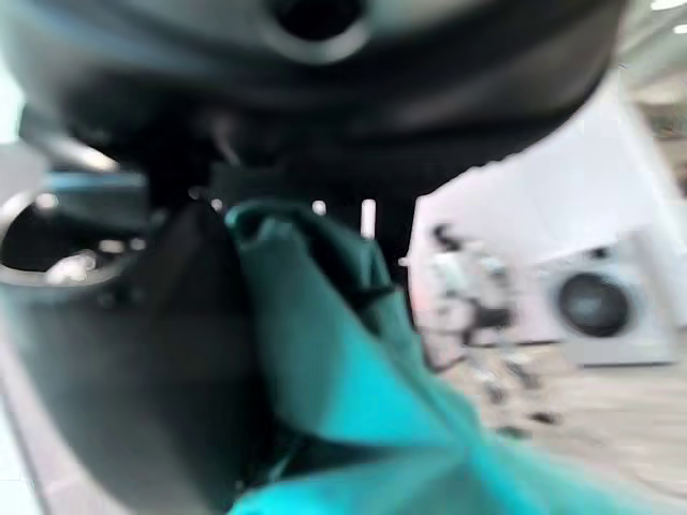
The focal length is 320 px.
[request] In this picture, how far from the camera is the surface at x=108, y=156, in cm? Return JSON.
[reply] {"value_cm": 5.3}
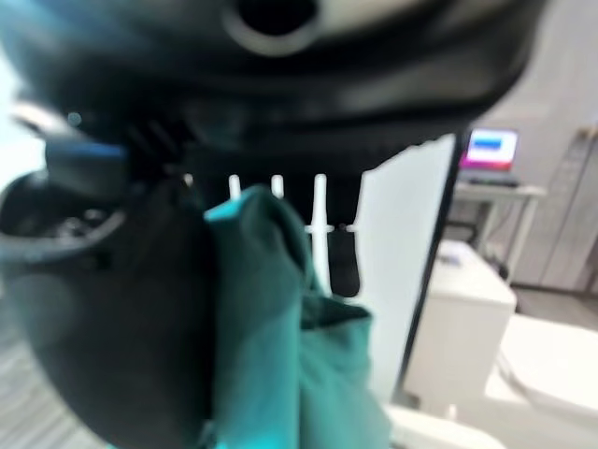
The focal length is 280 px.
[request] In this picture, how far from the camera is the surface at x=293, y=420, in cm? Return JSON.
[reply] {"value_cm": 8.3}
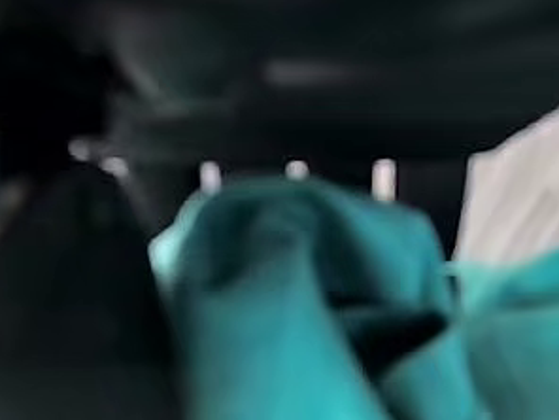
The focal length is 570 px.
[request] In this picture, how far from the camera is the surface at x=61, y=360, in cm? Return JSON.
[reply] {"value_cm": 6.0}
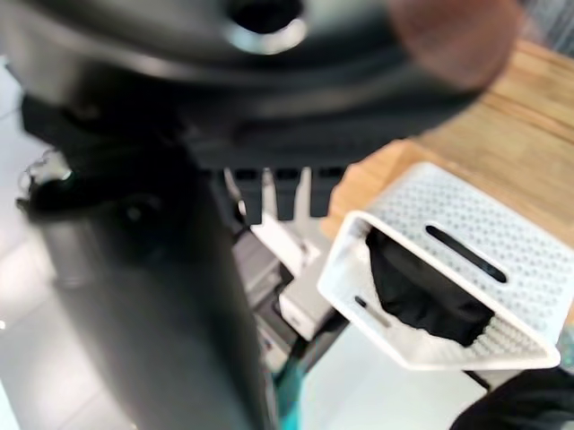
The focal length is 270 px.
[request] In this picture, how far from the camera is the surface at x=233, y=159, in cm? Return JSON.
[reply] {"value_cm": 7.7}
